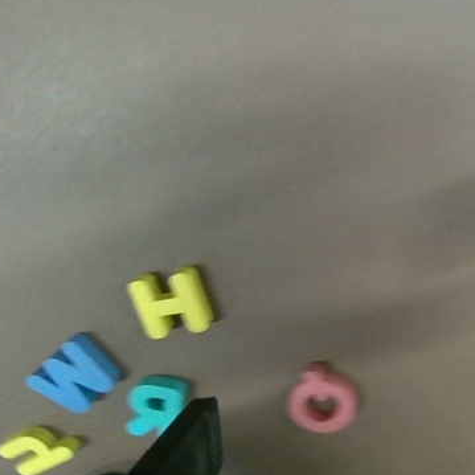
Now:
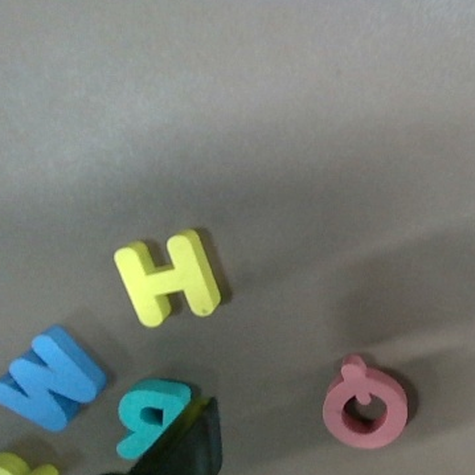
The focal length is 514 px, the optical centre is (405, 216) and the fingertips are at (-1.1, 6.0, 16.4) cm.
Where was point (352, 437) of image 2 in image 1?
[313, 424]
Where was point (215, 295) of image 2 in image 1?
[209, 317]
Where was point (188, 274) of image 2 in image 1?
[188, 301]
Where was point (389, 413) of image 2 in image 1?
[343, 406]
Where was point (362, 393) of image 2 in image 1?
[321, 392]
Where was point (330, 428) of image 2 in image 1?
[294, 419]
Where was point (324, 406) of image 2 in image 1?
[290, 403]
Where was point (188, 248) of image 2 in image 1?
[189, 282]
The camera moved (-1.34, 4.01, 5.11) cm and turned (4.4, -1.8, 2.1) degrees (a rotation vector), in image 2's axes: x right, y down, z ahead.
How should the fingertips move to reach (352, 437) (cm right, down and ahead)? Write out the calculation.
Match in image 1: (313, 424)
Lens distortion: small
Corrected for the turn = (313, 424) rotated by (-4.4, 1.8, -2.1) degrees = (335, 473)
Shift in y = 473 − 437 = 36 px
Pixels from centre = 473 − 216 = 257 px
Depth = (focal length × move down − pixels from centre × move ahead) / shift = (514 × 4.01 − 257 × 5.11) / 36 = (2061.14 − 1313.27) / 36 = 747.87 / 36 = 20.8 cm
Right of the camera = (x − centre x) × depth / focal length = (352 − 405) × 20.8 / 514 = -2.1 cm
Down from the camera = (y − centre y) × depth / focal length = (437 − 216) × 20.8 / 514 = 8.9 cm
Offset = (right, down, depth) − fingertips = (-2.1, 8.9, 20.8) − (-1.1, 6.0, 16.4) = (-1.0, 2.9, 4.4) cm
Is that point where the fingertips would close? no
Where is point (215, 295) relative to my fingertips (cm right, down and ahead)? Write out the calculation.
Match in image 1: (209, 317)
Lens distortion: small
Corrected for the turn = (209, 317) rotated by (-4.4, 1.8, -2.1) degrees = (228, 364)
Shift in y = 364 − 295 = 69 px
Pixels from centre = 364 − 216 = 148 px
Depth = (focal length × move down − pixels from centre × move ahead) / shift = (514 × 4.01 − 148 × 5.11) / 69 = (2061.14 − 756.28) / 69 = 1304.86 / 69 = 18.9 cm
Right of the camera = (x − centre x) × depth / focal length = (215 − 405) × 18.9 / 514 = -7.0 cm
Down from the camera = (y − centre y) × depth / focal length = (295 − 216) × 18.9 / 514 = 2.9 cm
Offset = (right, down, depth) − fingertips = (-7.0, 2.9, 18.9) − (-1.1, 6.0, 16.4) = (-5.9, -3.1, 2.5) cm
Is that point where the fingertips would close? no
